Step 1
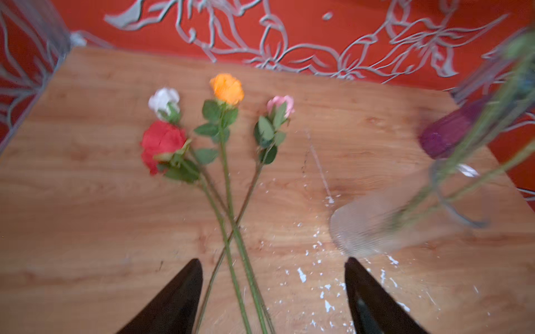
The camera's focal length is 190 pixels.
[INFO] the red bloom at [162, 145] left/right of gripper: left
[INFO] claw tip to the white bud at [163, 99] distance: 0.373 m
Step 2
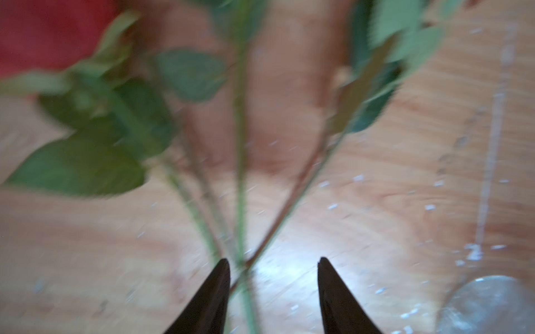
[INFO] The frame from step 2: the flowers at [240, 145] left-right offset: 0.021 m to the left
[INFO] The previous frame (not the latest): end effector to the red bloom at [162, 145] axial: 0.231 m
